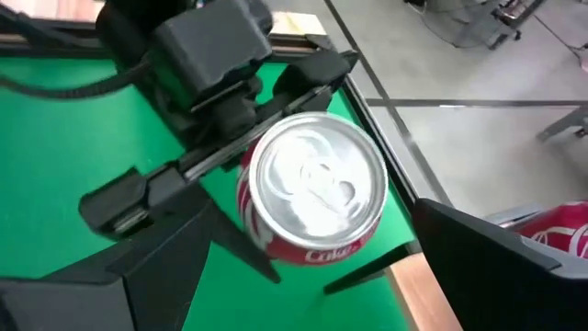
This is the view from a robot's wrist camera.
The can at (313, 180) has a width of 60 millimetres.
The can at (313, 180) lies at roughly 117 millimetres from the camera.
